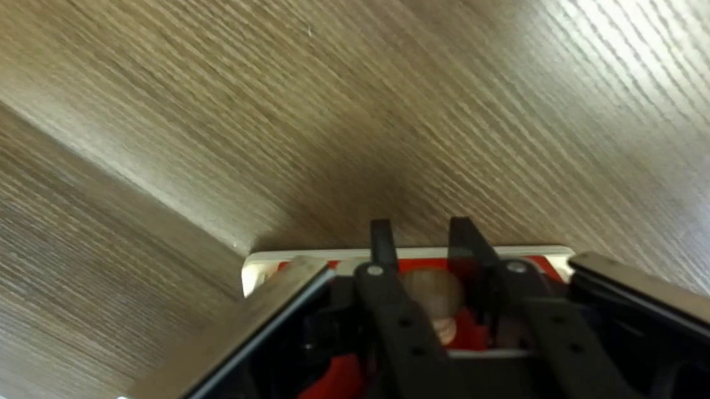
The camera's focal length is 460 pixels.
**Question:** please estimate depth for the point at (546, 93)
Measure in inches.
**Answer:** roughly 7.1 inches

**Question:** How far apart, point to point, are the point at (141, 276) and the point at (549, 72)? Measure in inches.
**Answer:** roughly 8.0 inches

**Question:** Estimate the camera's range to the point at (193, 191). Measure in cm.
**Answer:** roughly 20.4 centimetres

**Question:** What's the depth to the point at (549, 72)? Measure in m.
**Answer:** roughly 0.178 metres

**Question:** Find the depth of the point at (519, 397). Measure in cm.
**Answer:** roughly 8.6 centimetres

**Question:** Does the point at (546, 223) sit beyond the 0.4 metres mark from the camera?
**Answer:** no

